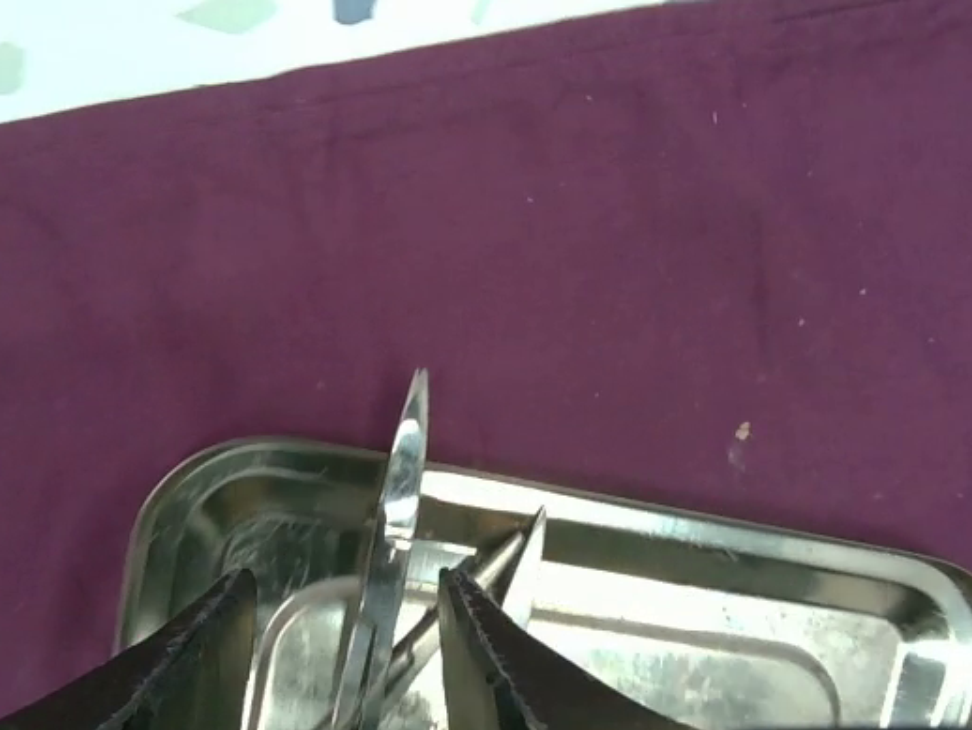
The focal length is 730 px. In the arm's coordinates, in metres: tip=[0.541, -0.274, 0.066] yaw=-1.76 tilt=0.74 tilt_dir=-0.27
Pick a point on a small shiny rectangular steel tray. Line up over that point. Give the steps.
Small shiny rectangular steel tray: at (734, 627)
Where the gripper would land: (344, 533)
Gap right in the image ≈ 0.109 m
Gap up in the image ≈ -0.029 m
Image right, in the arm's axes = (cos(yaw), sin(yaw)) = (cos(-1.76), sin(-1.76)) = (-0.188, -0.982)
Image up, in the arm's axes = (-sin(yaw), cos(yaw)) = (0.982, -0.188)
Move = gap right × image right + gap up × image up = 0.109 × (-0.188, -0.982) + (-0.029) × (0.982, -0.188) = (-0.049, -0.102) m
Target = tip + move = (0.541, -0.274) + (-0.049, -0.102) = (0.492, -0.376) m
Length of the move = √((-0.049)² + (-0.102)²) = 0.113 m
Lined up before moving (within 0.02 m)? 0.113 ≥ 0.02, so no
